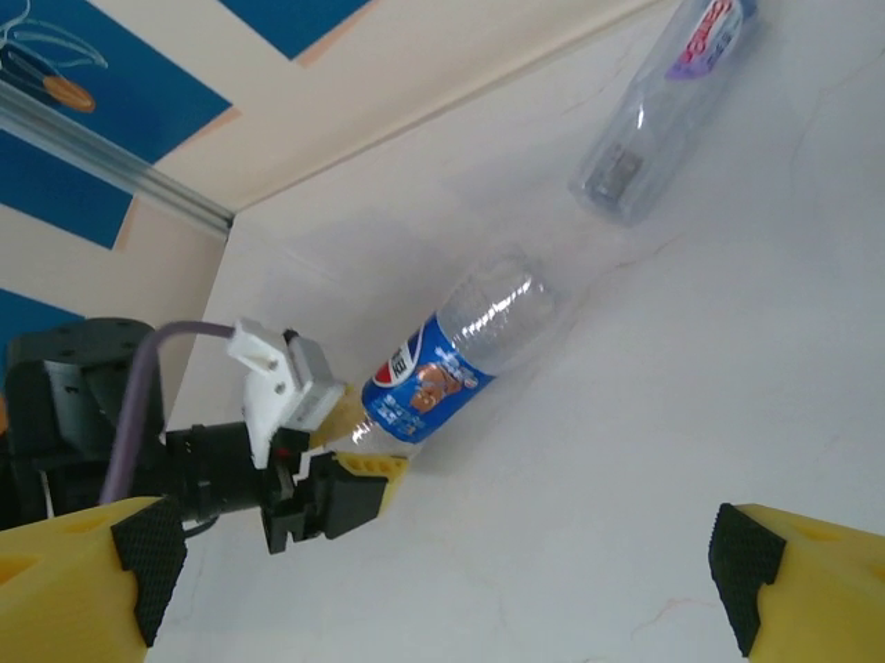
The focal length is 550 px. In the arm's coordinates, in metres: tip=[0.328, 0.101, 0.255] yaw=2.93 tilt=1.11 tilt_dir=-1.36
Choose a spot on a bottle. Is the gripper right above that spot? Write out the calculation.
Bottle: pixel (678, 86)
Where the gripper would land: (765, 585)
Gap right in the image: about 0.031 m, after correcting for the viewing angle (in raw pixels, the point is left of the landing spot)
Gap up in the image: about 0.282 m
Image right, in the arm's axes = (cos(yaw), sin(yaw)) = (cos(2.93), sin(2.93)) = (-0.978, 0.210)
Image up, in the arm's axes = (-sin(yaw), cos(yaw)) = (-0.210, -0.978)
Move = gap right * image right + gap up * image up = 0.031 * (-0.978, 0.210) + 0.282 * (-0.210, -0.978) = (-0.090, -0.269) m
Goal = tip + move = (0.328, 0.101) + (-0.090, -0.269) = (0.238, -0.168) m
Length of the move = sqrt((-0.090)^2 + (-0.269)^2) = 0.284 m
Lined up (within 0.02 m)? 0.284 >= 0.02, so no
